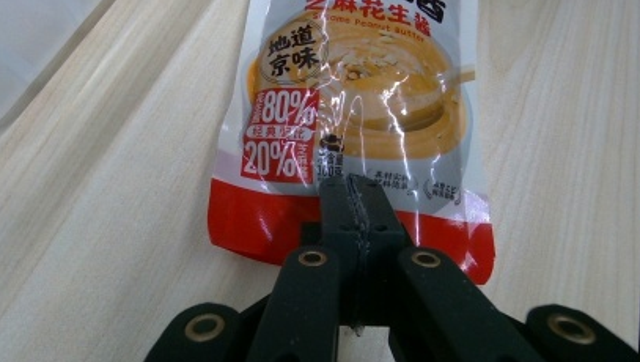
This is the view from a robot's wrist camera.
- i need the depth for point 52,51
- 10.9 centimetres
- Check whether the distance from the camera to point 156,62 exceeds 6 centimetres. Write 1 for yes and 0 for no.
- 1
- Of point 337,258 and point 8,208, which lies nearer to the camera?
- Point 337,258
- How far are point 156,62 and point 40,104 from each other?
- 4.0 centimetres
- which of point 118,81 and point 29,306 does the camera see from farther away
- Point 118,81
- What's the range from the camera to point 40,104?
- 11.2 centimetres
